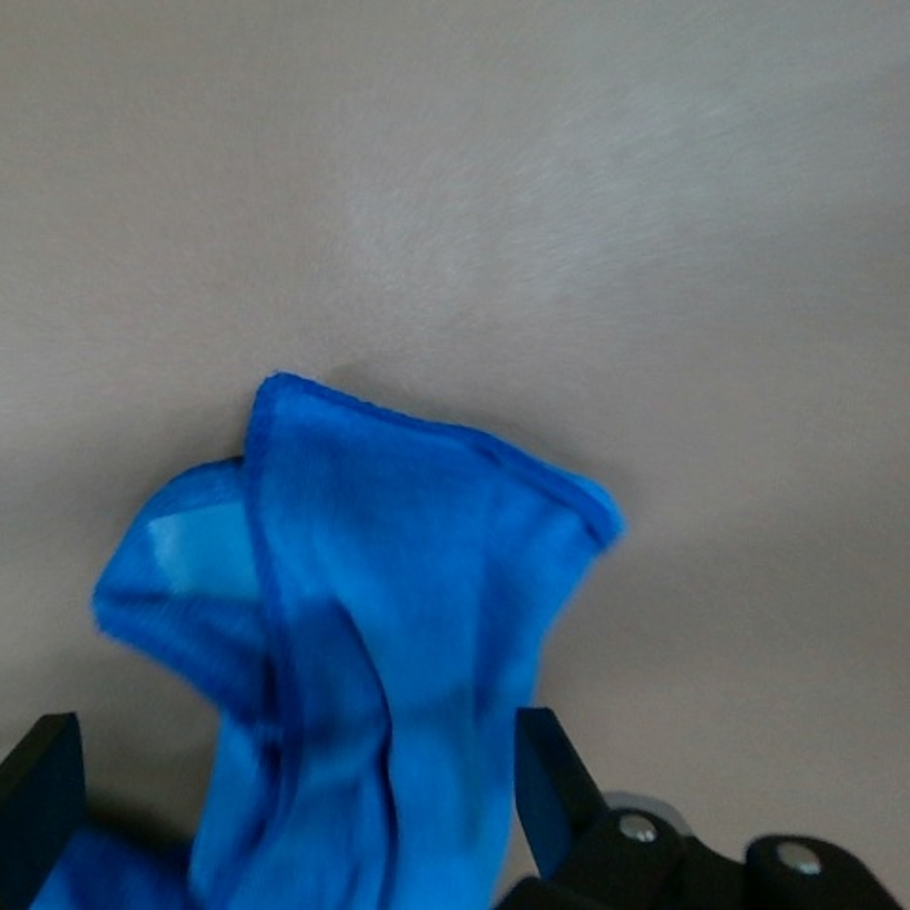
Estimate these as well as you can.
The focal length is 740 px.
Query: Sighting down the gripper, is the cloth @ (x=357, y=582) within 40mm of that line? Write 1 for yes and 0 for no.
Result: 1
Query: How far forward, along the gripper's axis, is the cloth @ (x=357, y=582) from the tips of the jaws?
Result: 2.3cm more.
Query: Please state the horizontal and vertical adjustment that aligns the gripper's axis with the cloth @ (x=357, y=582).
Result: Go 1.3cm right and 2.6cm up.
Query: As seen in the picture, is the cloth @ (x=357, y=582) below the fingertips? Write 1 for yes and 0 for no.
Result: 0.
